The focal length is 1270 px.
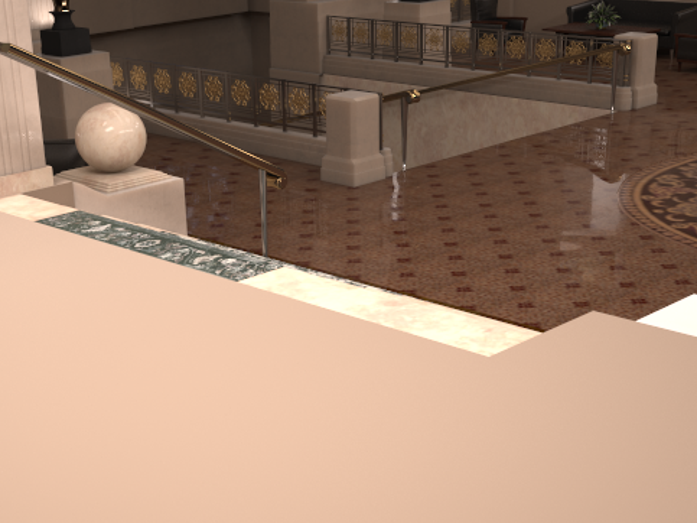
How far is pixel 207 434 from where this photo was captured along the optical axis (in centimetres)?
461

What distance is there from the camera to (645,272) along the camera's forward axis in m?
9.56

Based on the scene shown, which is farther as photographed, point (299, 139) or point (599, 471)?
point (299, 139)

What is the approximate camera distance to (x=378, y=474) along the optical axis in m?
4.27

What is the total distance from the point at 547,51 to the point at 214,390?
12.0 m

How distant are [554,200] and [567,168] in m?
1.26

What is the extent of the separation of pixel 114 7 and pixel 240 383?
20.0 meters

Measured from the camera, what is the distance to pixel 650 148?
13572 millimetres

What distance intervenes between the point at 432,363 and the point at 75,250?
2530mm

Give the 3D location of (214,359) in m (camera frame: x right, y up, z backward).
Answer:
(-0.57, -0.41, -5.33)

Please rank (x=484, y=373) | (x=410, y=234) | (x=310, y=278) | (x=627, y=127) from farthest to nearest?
(x=627, y=127) → (x=410, y=234) → (x=310, y=278) → (x=484, y=373)

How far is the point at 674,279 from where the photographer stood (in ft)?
30.8

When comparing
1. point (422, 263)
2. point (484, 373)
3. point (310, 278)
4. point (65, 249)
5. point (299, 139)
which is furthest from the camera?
point (299, 139)

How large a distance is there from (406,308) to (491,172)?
6951 mm

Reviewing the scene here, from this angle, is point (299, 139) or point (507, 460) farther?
point (299, 139)

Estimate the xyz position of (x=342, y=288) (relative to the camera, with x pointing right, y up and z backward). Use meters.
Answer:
(-0.03, -0.13, -6.22)

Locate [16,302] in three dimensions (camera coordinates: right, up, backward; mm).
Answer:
(-1603, -196, -6099)

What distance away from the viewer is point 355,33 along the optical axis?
19.2 metres

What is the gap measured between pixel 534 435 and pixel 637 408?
18.6 inches

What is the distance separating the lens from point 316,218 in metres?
11.2

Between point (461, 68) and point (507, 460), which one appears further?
point (461, 68)

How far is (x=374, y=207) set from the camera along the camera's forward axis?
37.8 feet

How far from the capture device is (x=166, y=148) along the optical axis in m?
14.2
